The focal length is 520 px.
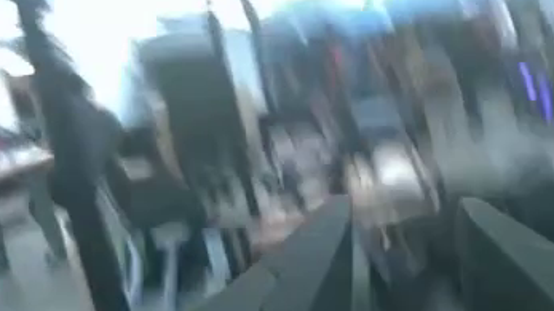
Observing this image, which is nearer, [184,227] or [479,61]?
[184,227]

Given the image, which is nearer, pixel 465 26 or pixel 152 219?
pixel 152 219

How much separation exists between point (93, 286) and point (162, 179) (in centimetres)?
212.3

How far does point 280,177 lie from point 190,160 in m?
0.50

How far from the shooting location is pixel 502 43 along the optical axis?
3.52m

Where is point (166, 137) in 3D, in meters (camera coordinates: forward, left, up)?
(3.014, 0.596, 0.099)

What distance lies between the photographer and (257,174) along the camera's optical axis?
3.04 m

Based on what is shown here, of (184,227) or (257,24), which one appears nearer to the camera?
(184,227)

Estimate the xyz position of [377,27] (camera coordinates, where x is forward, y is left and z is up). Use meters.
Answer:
(3.560, -0.704, 0.894)

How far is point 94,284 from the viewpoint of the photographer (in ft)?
2.85

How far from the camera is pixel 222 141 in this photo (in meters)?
3.03

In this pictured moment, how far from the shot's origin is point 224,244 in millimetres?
2892

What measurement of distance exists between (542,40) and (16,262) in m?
3.85

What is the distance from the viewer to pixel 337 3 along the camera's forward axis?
11.745 feet

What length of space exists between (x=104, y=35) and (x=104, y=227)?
2.81m

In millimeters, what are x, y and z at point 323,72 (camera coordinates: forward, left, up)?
(3508, -319, 562)

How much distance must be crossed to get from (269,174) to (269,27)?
1.09 m

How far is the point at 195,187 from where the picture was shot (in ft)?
9.84

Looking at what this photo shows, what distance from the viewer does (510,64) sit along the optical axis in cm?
350.0

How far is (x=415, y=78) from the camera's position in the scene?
3494mm

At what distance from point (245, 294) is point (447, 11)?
383.0 cm
